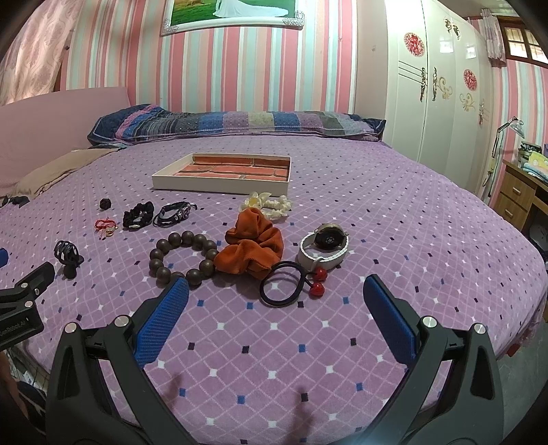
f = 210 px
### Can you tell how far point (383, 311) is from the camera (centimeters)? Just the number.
8.0

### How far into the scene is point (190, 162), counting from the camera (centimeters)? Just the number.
65.8

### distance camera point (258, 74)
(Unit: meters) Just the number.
1.613

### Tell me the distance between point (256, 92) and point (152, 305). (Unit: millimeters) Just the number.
2015

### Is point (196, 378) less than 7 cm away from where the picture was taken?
No.

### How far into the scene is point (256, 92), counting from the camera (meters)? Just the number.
1.695

